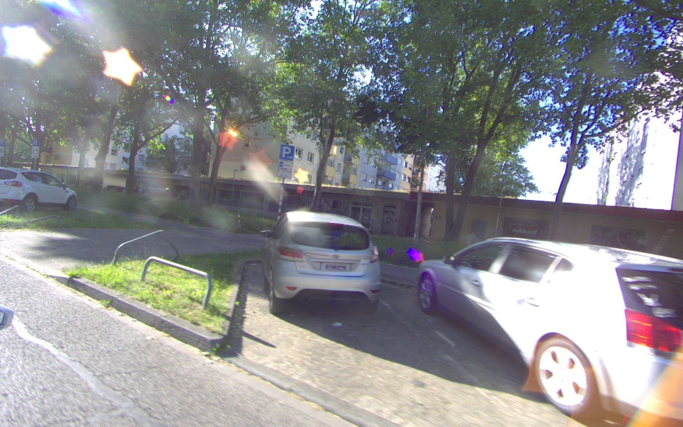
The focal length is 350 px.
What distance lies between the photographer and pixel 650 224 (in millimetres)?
22552

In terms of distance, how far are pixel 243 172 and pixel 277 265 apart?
132 feet

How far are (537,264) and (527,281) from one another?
21 centimetres

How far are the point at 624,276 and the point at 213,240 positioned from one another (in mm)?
10987

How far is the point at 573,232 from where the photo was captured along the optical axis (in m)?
24.5

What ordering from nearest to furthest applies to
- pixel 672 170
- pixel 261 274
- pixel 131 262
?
pixel 131 262, pixel 261 274, pixel 672 170

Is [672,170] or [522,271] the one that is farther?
[672,170]

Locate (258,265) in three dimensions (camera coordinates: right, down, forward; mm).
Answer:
(-2058, 993, 8499)

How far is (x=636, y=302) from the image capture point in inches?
110

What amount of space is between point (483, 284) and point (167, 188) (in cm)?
6141

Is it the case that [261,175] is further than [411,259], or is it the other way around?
[261,175]

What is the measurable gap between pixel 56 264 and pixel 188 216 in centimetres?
1030

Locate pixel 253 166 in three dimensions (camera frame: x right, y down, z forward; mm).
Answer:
(-10792, -6575, 42222)

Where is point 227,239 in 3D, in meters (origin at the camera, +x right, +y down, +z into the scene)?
(-4.01, 0.55, 12.22)

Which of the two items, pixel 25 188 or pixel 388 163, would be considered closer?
pixel 25 188

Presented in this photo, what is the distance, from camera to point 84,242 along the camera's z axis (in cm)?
892

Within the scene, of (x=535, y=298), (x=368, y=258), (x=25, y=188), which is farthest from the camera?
(x=25, y=188)

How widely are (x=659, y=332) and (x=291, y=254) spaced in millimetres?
3792

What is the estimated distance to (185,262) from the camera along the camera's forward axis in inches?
281

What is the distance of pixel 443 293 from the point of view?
5425 millimetres

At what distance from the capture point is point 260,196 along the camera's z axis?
4618cm

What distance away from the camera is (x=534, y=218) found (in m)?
25.8

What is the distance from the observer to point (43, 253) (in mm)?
7426
